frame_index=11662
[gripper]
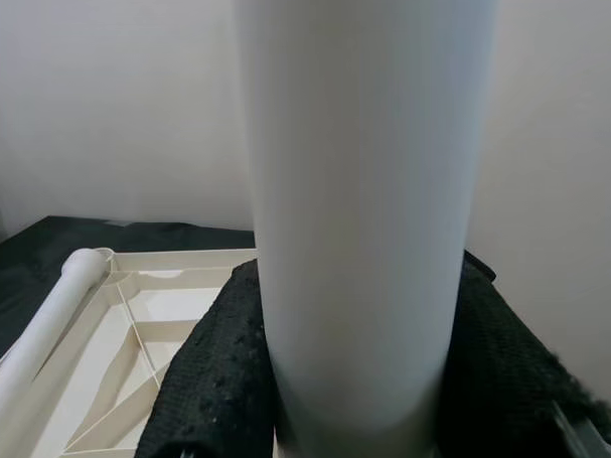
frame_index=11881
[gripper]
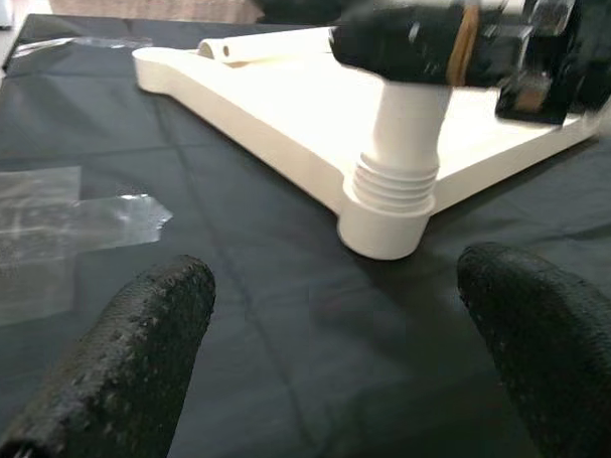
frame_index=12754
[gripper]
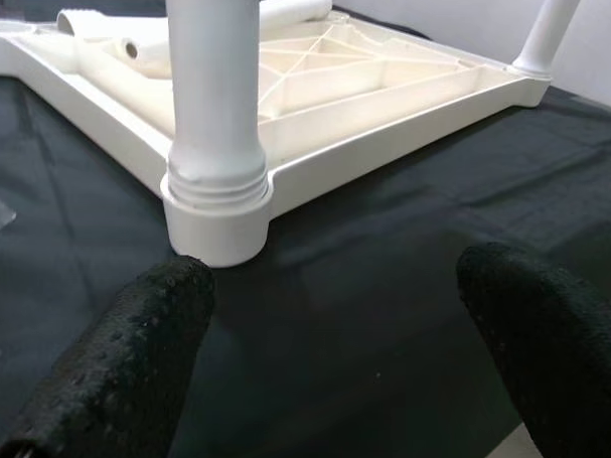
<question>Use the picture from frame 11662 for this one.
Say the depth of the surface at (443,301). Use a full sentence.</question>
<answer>The estimated depth of the surface at (443,301) from the camera is 5.6cm.</answer>
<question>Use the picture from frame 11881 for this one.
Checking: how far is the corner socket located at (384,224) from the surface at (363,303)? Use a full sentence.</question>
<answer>The real-world distance between the corner socket located at (384,224) and the surface at (363,303) is approximately 4.7cm.</answer>
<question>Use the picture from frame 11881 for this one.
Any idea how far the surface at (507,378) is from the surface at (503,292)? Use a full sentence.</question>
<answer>distance from the surface at (507,378) to the surface at (503,292) is roughly 1.7cm</answer>
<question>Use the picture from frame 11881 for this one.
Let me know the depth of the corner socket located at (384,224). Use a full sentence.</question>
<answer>The photo places the corner socket located at (384,224) at a depth of 23.3cm.</answer>
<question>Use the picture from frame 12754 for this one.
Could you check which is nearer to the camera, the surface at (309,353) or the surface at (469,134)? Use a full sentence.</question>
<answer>Of the surface at (309,353) and the surface at (469,134), nearest the camera position is the surface at (309,353).</answer>
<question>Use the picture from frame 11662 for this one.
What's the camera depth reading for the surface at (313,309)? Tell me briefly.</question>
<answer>The depth at the surface at (313,309) is 5.5cm.</answer>
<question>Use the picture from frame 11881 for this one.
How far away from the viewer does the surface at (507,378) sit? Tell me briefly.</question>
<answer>The surface at (507,378) is at a depth of 8.0cm.</answer>
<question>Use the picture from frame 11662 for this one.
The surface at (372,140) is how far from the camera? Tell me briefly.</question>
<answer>The surface at (372,140) sits 5.4cm from the camera.</answer>
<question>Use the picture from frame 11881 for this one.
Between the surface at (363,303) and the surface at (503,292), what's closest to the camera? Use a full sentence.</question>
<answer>In the comparison between the surface at (363,303) and the surface at (503,292), the closer to the camera is the surface at (503,292).</answer>
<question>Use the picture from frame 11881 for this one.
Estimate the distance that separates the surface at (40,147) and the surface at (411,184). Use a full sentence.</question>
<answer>distance from the surface at (40,147) to the surface at (411,184) is roughly 28.0cm</answer>
